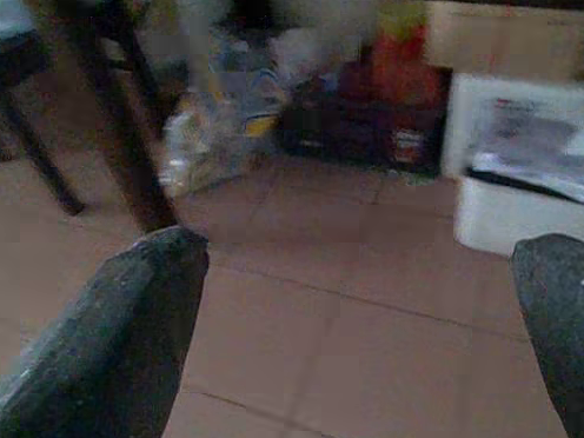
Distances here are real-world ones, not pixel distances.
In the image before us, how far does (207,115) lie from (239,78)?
0.12 m

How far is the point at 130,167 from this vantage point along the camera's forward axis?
3.126 feet

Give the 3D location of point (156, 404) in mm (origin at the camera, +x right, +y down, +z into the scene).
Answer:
(-21, 29, 76)

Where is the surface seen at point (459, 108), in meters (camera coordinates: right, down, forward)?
(0.370, -0.242, 1.029)

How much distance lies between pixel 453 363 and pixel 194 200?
733 mm

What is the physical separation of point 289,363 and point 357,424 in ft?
0.55

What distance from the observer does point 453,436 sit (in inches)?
30.83

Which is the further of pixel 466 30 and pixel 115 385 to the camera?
pixel 466 30

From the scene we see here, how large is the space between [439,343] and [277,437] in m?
0.34

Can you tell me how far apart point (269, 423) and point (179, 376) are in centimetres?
82.6

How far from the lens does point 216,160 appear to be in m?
1.22

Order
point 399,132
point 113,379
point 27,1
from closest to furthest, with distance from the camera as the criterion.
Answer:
point 113,379 < point 27,1 < point 399,132

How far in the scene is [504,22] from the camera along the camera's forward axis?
2.929 feet

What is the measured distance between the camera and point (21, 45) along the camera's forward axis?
102.5 centimetres

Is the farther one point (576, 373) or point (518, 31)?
point (518, 31)

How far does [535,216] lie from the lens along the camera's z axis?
0.88m

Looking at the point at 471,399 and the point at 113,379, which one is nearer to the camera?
the point at 113,379

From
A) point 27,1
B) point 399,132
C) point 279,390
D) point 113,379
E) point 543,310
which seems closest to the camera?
point 113,379

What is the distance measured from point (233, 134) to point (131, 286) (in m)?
1.09

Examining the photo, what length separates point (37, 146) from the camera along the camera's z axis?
112.4cm

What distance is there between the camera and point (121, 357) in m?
0.07

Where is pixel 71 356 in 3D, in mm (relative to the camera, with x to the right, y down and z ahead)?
(-28, 17, 62)

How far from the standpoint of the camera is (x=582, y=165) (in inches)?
31.77
